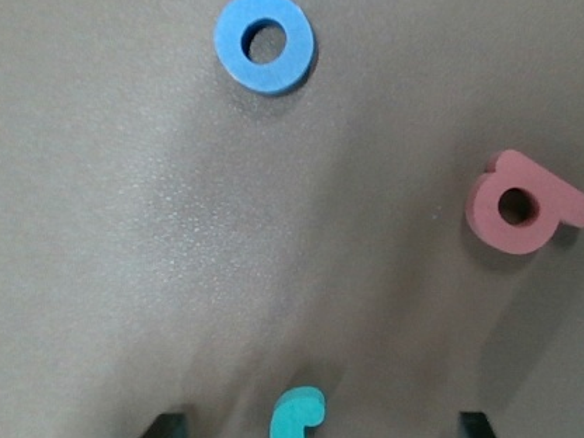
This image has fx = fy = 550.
the camera and the surface at column 438, row 164 less than 0.2 m apart? Return a boolean. true
Compute the norm of the vector from the surface at column 254, row 254 to the surface at column 336, row 7. (Unit: m) ~0.070 m
Can you tell how far the surface at column 336, row 7 is from the camera in m? Maybe 0.145 m.
Taking depth into account, what's the distance between the surface at column 438, row 164 and the surface at column 38, row 104 in m? They're about 0.108 m apart.
What's the camera's distance to the surface at column 38, row 104 in m? Around 0.151 m.
is the camera less than 0.3 m away from the surface at column 254, row 254
Return a boolean. true
Depth to the surface at column 510, row 278, please. (Unit: m) Estimated at 0.149 m.
